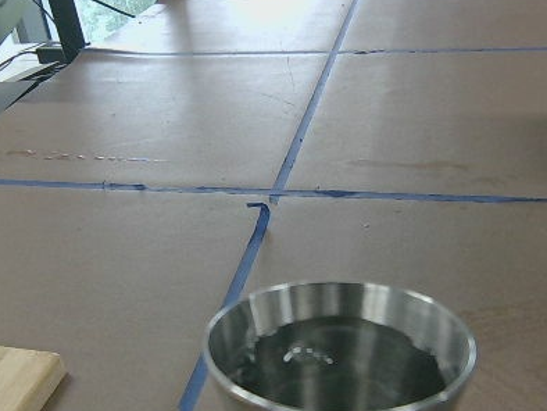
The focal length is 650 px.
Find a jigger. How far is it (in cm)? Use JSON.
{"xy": [339, 376], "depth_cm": 15.7}
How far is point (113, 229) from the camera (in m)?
0.564
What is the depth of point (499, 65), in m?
0.829
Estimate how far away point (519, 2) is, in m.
1.072
